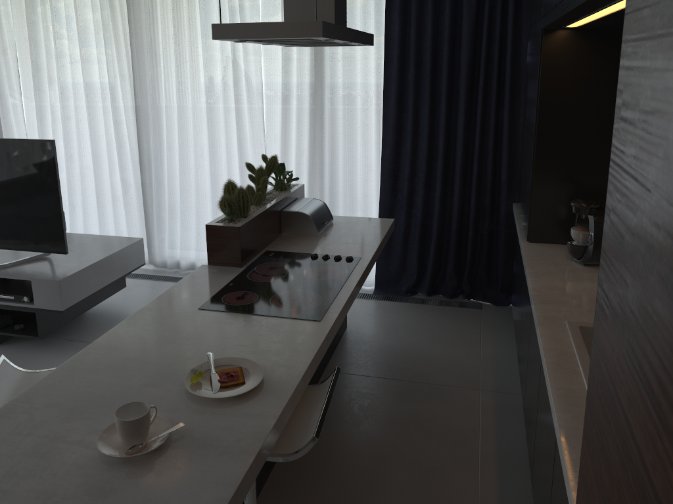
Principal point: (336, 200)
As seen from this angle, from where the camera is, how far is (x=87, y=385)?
5.77 feet

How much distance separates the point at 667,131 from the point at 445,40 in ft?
12.1

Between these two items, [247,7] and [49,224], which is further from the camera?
[247,7]

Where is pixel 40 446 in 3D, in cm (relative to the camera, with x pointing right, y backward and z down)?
(-75, -148, 63)

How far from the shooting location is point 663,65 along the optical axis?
16.1 inches

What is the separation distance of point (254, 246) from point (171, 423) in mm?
1405

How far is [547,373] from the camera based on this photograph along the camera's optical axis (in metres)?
1.81

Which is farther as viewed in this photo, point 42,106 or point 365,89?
point 42,106

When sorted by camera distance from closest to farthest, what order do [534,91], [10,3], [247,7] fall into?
1. [534,91]
2. [247,7]
3. [10,3]

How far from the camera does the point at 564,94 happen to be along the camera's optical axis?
9.57ft

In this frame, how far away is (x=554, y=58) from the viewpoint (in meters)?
2.89

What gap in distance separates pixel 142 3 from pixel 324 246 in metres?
2.68

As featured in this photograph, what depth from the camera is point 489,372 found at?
3279mm

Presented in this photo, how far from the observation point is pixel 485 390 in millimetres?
3101

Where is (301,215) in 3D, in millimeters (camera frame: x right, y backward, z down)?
(-196, -3243, 86)

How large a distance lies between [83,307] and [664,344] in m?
3.98

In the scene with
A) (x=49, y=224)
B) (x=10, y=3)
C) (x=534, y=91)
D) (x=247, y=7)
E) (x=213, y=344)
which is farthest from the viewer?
(x=10, y=3)

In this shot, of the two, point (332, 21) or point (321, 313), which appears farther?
point (332, 21)

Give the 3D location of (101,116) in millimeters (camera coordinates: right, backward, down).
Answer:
(-1964, -4852, -701)

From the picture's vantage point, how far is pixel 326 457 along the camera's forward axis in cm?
258

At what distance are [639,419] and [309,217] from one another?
2834mm

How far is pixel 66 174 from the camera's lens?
4976 mm

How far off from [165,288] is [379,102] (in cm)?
220
